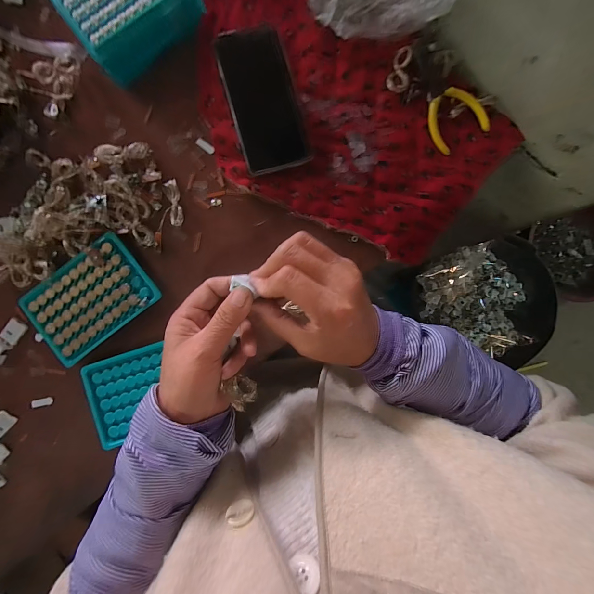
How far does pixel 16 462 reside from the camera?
1.084ft

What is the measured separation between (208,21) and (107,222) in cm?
26.4

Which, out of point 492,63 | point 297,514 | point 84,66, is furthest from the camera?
point 84,66

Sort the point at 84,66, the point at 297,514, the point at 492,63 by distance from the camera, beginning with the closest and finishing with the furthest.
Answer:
the point at 297,514
the point at 492,63
the point at 84,66

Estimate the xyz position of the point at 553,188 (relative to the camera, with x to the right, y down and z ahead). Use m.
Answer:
(0.315, -0.133, 0.350)

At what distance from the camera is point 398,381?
0.25 meters

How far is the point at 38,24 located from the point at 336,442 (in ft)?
1.92

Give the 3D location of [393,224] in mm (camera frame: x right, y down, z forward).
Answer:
(111, -83, 325)

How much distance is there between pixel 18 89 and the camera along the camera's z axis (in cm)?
32.7

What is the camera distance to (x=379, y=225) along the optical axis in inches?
12.82

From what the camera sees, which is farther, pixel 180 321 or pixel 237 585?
pixel 180 321

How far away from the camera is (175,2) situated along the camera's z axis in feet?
1.00

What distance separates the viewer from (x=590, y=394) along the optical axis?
1.25 m

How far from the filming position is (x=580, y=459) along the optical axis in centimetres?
21.0

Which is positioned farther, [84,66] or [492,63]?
[84,66]

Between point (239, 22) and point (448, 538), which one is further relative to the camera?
point (239, 22)

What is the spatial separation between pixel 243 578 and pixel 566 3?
1.662ft

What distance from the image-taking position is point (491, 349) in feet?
2.83

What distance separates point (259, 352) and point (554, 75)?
1.327 ft

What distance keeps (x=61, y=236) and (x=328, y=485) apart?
0.37 m

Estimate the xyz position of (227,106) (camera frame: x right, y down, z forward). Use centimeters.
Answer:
(-8.0, -21.9, 32.8)

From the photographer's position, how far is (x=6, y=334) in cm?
32.9

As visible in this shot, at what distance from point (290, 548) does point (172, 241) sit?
0.31m
